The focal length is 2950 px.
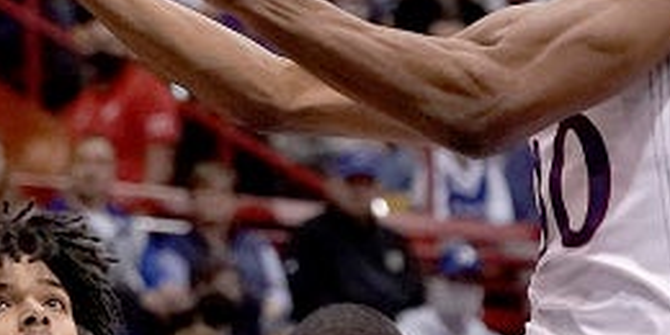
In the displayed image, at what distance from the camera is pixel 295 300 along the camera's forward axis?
431 inches

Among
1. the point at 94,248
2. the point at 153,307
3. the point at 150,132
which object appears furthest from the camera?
the point at 150,132

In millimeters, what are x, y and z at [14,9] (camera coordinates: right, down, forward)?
(-1386, -685, 12692)

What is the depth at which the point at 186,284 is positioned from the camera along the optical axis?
10741mm

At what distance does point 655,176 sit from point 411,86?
41 centimetres

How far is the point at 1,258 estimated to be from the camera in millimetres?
5255

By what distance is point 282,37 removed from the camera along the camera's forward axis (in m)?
4.22

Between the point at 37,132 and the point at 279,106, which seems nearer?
the point at 279,106

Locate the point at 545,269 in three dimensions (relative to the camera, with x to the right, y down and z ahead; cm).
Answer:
(31, 15, 442)

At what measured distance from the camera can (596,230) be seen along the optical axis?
171 inches

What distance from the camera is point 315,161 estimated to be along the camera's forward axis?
12957 mm

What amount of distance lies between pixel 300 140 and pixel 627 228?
28.2ft

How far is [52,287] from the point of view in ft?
17.2

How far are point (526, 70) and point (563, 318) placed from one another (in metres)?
0.40

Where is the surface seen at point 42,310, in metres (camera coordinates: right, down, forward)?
(-0.52, 0.25, 5.19)

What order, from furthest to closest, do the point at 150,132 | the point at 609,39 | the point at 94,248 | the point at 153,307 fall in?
the point at 150,132 → the point at 153,307 → the point at 94,248 → the point at 609,39

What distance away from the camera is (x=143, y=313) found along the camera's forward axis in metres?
10.2

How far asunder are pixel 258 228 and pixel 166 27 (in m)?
7.64

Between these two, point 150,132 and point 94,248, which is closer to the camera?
point 94,248

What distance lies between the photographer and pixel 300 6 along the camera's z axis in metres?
4.23

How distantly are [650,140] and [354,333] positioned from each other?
1.20 metres

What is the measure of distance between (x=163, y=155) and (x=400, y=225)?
3.32ft

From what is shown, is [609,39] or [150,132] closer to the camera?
[609,39]
